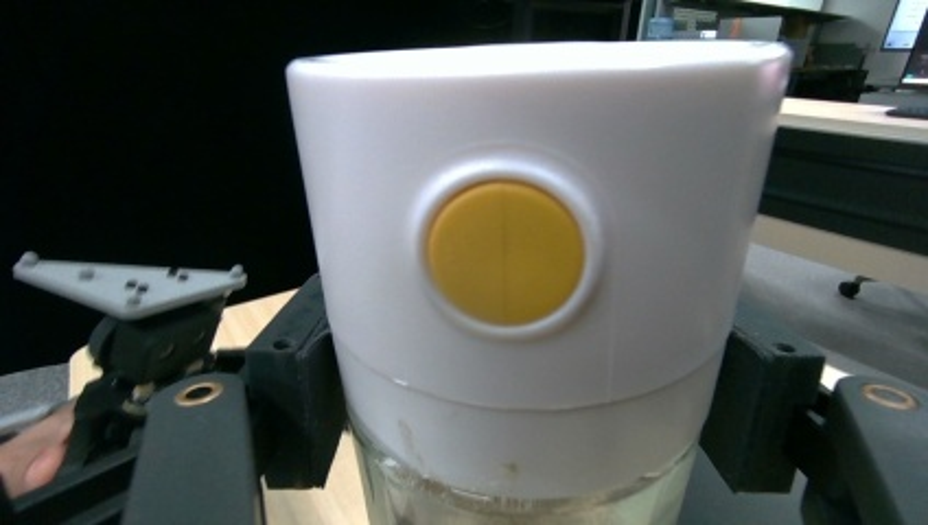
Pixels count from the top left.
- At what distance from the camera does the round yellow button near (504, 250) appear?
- In camera coordinates, the round yellow button near (504, 250) has a depth of 51 mm.
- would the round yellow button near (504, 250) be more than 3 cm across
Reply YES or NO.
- NO
